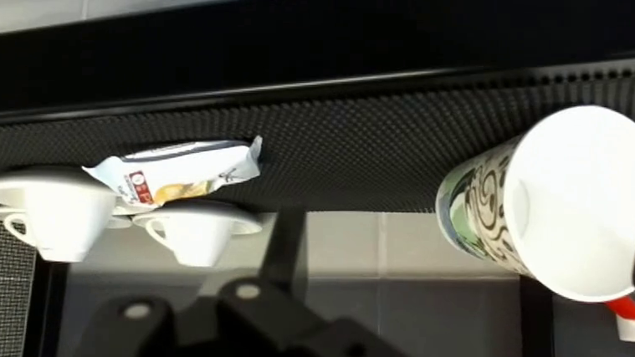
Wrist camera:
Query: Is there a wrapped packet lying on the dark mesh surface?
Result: Yes, there is
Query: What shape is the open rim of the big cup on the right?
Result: Round
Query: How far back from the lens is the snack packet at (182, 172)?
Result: 14.1 inches
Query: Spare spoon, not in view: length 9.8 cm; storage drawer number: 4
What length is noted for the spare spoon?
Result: 9.8 cm
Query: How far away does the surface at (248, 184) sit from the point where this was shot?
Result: 18.7 inches
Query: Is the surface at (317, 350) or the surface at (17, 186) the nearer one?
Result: The surface at (317, 350)
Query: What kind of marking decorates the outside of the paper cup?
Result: Dark swirls
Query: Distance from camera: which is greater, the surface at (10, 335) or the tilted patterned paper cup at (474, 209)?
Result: The surface at (10, 335)
